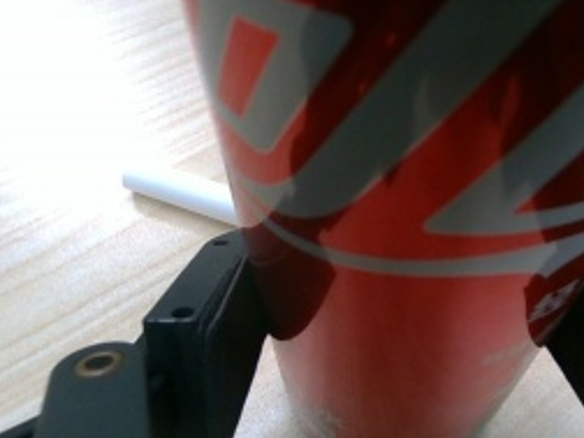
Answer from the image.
please estimate depth for the upright red can @ <432, 181> ~4.3 cm
please estimate depth for the spot at pixel <5, 295> ~17.0 cm
please estimate depth for the spot at pixel <24, 263> ~17.7 cm
please estimate depth for the spot at pixel <207, 434> ~7.3 cm
